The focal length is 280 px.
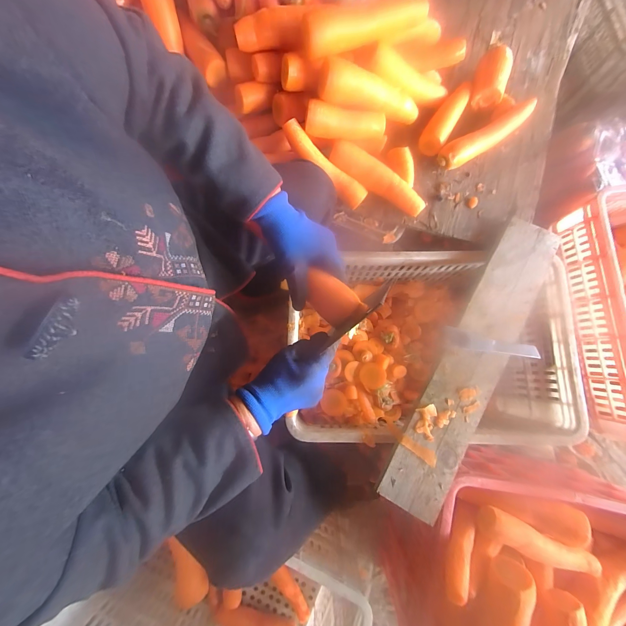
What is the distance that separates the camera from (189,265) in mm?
272

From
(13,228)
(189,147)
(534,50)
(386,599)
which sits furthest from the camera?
(386,599)

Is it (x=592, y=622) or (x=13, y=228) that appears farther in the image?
(x=592, y=622)

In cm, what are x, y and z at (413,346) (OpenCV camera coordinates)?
(23.3, 7.8, 64.9)

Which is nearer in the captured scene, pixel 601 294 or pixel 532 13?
pixel 601 294

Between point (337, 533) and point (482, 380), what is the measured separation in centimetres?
45.4

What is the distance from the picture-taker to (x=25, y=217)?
15.0cm

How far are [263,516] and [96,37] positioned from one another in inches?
18.63

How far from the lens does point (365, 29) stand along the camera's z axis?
0.447 metres

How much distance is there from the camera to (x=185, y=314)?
0.256 meters

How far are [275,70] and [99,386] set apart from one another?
569 millimetres

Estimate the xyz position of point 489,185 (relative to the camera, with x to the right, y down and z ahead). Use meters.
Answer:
(0.353, -0.254, 0.559)

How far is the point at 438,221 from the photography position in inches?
21.79

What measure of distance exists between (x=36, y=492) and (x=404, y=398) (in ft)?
1.920

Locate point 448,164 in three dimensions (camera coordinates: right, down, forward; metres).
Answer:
(0.263, -0.289, 0.544)

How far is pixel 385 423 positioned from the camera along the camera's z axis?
0.570 meters

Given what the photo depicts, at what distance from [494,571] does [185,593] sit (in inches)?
26.73

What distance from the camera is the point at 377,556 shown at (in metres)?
0.647

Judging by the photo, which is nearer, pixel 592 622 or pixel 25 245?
pixel 25 245

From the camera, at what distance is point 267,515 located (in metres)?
0.337

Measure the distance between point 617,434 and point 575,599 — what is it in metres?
0.326

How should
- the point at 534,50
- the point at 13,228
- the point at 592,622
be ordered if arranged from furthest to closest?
the point at 534,50 → the point at 592,622 → the point at 13,228

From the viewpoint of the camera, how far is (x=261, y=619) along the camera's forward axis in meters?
0.667
